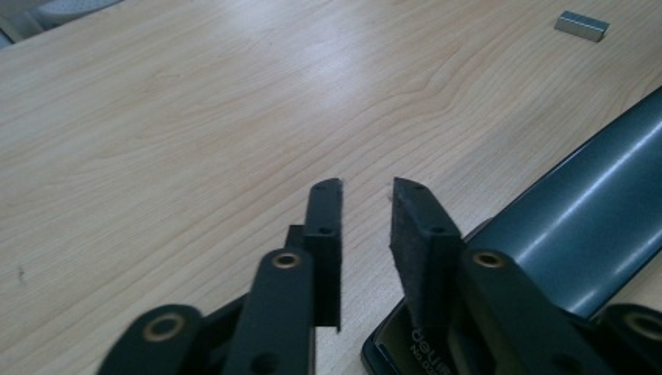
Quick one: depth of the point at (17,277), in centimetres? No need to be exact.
About 20 centimetres.
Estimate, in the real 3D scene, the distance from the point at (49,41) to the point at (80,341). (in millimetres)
About 339 millimetres, straight-line.
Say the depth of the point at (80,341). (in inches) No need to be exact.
About 7 inches.
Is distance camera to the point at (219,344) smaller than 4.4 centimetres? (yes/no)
no
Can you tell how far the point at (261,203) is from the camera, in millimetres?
Around 213 millimetres.
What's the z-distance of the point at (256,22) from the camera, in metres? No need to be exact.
The camera is 0.33 metres from the point at (256,22).
